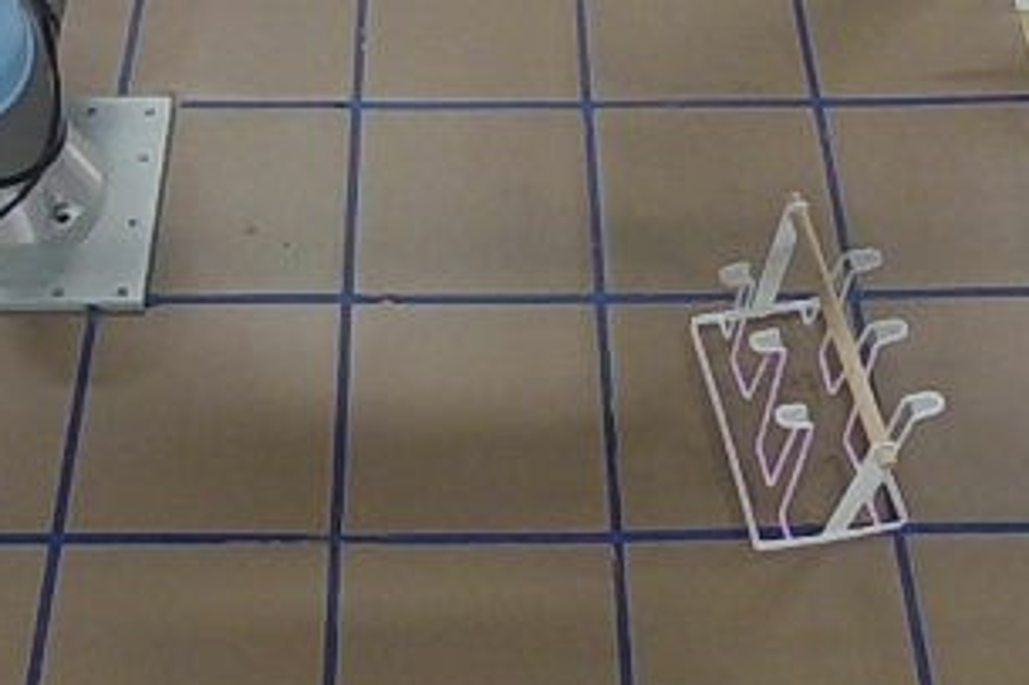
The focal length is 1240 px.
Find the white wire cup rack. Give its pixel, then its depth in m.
(791, 355), 1.146 m
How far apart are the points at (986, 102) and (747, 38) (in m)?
0.257
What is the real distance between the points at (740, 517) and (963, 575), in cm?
18.9
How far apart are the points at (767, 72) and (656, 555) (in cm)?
56.0
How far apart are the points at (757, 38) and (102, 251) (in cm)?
72.5
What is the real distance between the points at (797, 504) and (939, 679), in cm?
17.8
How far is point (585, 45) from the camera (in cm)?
134.1
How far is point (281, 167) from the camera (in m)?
1.259
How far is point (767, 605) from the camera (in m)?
1.030
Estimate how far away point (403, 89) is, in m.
1.311
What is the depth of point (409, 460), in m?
1.098
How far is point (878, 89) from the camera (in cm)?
130.2
